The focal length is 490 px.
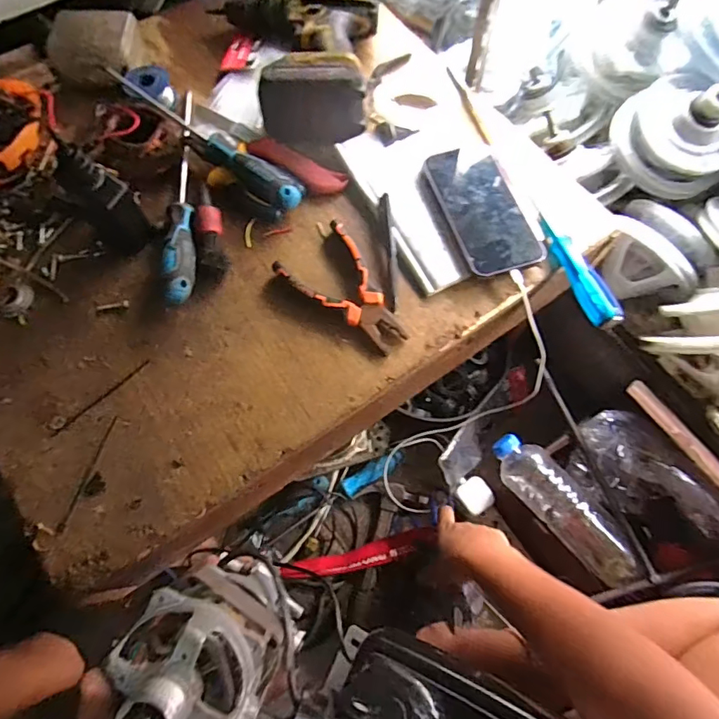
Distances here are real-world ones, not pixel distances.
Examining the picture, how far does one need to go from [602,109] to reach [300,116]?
416 millimetres

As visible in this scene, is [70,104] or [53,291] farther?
[70,104]

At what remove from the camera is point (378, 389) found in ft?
1.546

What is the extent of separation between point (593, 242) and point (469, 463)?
1.112 ft

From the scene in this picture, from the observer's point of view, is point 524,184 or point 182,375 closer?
point 182,375

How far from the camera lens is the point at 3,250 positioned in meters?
0.518

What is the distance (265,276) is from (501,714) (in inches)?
16.88

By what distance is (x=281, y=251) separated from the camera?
1.731 feet

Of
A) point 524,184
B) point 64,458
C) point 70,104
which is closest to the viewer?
point 64,458

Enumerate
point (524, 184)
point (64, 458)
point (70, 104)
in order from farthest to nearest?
1. point (70, 104)
2. point (524, 184)
3. point (64, 458)

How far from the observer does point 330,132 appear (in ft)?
1.836

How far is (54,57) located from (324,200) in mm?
355

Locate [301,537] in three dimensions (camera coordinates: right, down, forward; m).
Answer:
(-0.085, 0.259, 0.718)

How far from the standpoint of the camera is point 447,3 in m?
0.769

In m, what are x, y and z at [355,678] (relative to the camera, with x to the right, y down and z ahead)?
(-0.003, 0.253, 0.391)

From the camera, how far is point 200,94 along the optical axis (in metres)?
0.606

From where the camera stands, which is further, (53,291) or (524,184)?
(524,184)

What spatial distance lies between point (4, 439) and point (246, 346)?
0.231 metres

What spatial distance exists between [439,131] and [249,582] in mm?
514

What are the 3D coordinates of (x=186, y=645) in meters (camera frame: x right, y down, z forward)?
(-0.095, 0.156, 0.269)

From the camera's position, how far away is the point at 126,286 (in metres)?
0.509

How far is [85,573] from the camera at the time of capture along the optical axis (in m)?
0.407

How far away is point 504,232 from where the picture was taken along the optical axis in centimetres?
51.4
